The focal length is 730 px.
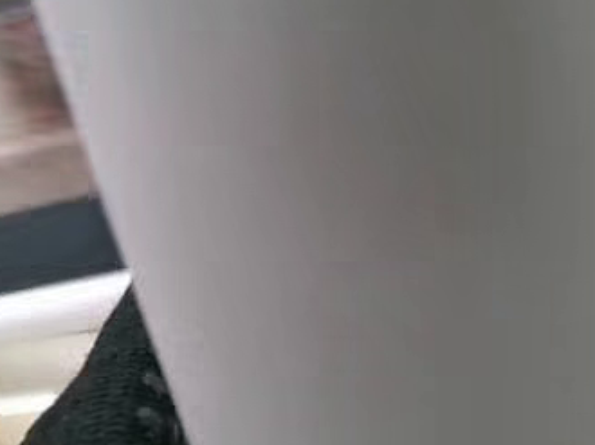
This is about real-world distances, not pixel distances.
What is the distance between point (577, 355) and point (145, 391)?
0.038m

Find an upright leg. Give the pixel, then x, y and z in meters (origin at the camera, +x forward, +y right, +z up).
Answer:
[410, 199], at (0.051, 0.008, 0.002)

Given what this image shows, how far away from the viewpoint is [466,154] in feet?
0.164

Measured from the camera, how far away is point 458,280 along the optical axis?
0.173 feet

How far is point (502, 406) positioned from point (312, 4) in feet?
0.112

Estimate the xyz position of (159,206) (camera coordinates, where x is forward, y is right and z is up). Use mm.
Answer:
(57, -11, 1)

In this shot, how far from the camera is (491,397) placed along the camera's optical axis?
0.057 meters

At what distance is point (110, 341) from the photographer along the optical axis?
7.6 cm

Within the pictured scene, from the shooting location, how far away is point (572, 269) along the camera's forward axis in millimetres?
53

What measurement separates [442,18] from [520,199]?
0.014 metres

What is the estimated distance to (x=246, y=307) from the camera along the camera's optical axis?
0.057 m

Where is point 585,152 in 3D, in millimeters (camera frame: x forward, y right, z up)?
(51, 20, 5)

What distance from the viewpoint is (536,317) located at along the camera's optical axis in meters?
0.054

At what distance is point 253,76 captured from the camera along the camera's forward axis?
0.159ft
